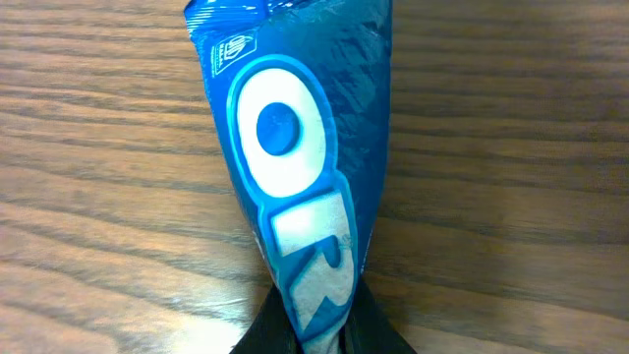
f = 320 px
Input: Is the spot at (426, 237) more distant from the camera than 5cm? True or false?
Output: true
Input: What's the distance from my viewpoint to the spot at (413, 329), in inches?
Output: ~4in
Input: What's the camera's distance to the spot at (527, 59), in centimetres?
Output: ~10cm
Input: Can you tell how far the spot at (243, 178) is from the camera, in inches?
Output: ~3in
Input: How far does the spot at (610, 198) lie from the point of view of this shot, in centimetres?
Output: ~10cm
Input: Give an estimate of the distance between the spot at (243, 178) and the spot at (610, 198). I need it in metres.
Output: ~0.11m
